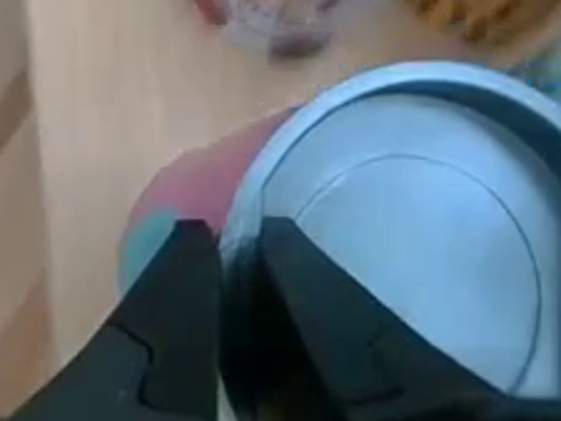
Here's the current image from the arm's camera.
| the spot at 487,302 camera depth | 12.2 cm |
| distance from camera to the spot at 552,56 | 23.0 cm |
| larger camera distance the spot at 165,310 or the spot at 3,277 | the spot at 3,277 |
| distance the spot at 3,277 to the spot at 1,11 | 13.6 cm |
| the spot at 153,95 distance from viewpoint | 23.8 cm |
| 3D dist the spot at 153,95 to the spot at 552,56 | 11.2 cm |
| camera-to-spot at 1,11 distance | 38.3 cm |
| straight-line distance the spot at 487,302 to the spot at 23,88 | 30.7 cm |
